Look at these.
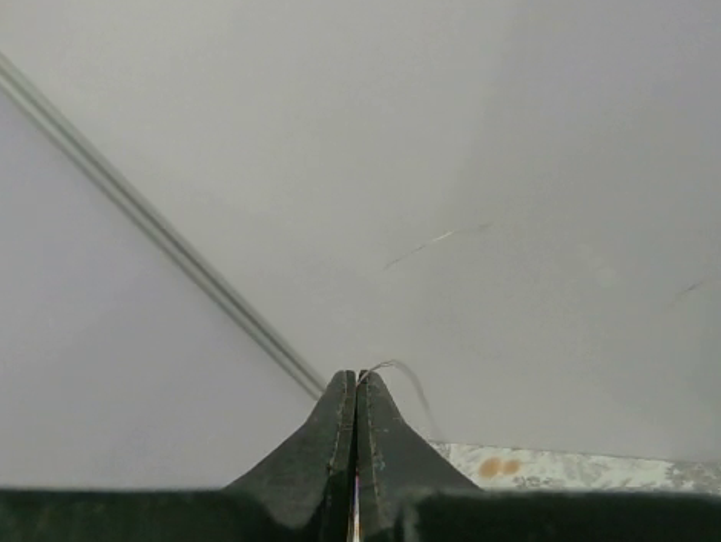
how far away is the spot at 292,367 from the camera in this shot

1.07 metres

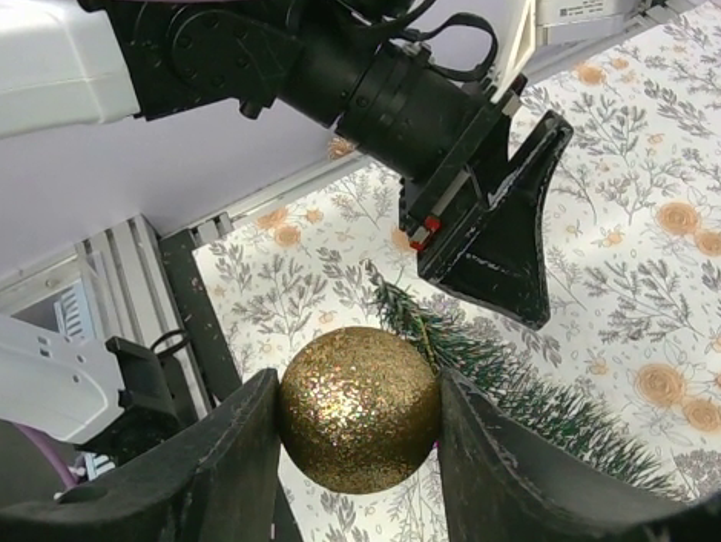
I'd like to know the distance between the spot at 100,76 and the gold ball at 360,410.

0.19 metres

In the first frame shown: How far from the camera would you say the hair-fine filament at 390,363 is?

0.92 metres

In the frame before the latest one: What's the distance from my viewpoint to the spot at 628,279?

0.55 metres

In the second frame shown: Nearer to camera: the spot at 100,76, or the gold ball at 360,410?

the gold ball at 360,410

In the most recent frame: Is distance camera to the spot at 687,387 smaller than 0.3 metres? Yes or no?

no

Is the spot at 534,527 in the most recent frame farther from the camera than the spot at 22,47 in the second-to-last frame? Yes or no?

no

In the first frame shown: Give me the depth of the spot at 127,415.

0.91 metres

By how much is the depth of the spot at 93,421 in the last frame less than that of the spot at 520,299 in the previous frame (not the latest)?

0.23 metres

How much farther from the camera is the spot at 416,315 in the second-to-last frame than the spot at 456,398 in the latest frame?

0.66 metres

